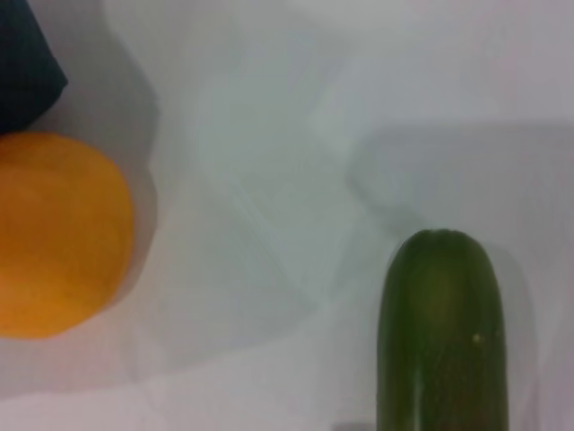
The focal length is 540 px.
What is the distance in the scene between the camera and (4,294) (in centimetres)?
16.8

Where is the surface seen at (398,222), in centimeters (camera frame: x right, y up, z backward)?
(4.3, -0.2, -22.3)

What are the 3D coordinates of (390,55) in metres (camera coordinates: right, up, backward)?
(0.044, 0.073, -0.246)

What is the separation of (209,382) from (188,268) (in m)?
0.04

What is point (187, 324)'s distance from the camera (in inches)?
8.51

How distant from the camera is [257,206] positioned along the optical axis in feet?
0.75

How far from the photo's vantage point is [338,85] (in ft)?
0.80

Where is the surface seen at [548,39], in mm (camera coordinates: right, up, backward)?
(113, 79, -244)

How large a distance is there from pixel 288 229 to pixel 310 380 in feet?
0.20

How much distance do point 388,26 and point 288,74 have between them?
5.1 cm

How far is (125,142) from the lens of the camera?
24.1cm

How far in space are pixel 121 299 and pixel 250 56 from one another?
12.2 centimetres

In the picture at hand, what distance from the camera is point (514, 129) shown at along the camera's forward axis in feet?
0.76

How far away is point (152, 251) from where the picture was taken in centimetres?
22.6

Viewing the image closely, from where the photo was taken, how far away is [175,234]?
0.744 ft

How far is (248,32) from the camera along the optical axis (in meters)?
0.25

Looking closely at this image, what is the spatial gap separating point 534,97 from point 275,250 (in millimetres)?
130

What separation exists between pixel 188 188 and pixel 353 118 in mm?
78
